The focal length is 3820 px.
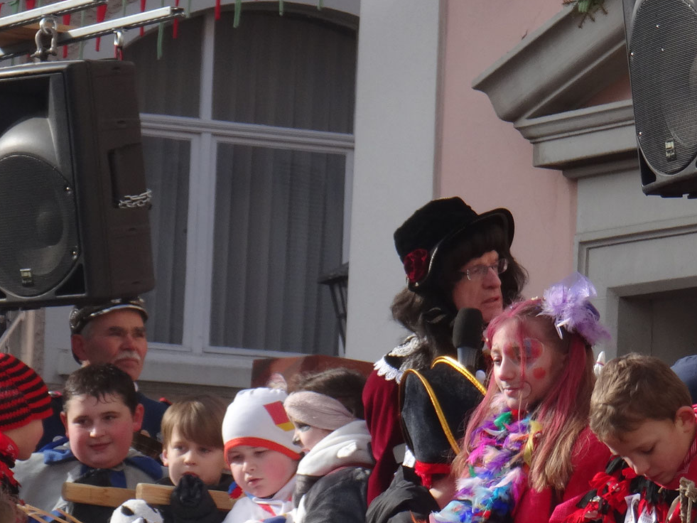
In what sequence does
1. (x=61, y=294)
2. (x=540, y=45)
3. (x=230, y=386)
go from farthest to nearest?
(x=230, y=386), (x=540, y=45), (x=61, y=294)

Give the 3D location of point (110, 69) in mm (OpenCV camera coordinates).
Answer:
(-845, -679, 13537)

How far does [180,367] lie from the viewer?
79.8 ft

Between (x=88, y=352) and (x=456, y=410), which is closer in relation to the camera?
(x=456, y=410)

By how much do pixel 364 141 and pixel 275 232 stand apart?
7844 millimetres

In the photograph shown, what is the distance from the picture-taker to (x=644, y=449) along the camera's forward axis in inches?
318

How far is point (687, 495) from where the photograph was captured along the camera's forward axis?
8158 millimetres

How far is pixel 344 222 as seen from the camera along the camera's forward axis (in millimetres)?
26512

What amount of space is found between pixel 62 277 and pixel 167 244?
12.5m

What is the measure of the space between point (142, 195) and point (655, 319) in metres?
3.24

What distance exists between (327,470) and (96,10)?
10.8 metres

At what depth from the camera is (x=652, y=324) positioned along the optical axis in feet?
53.0

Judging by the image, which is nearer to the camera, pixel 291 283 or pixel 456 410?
pixel 456 410

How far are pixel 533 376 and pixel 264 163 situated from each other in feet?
56.5

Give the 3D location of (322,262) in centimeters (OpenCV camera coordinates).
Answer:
(-18, 1, 2668)

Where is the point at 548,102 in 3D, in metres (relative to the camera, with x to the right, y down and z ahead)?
(0.86, -0.68, 16.33)

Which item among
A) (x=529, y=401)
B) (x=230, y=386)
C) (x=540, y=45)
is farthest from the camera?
(x=230, y=386)

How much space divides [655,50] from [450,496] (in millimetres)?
1261

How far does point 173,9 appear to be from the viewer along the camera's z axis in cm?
1338

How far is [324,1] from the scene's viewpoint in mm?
25734

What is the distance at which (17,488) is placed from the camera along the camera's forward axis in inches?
493

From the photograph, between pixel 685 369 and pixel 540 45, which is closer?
pixel 685 369

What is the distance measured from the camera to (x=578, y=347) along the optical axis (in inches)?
362
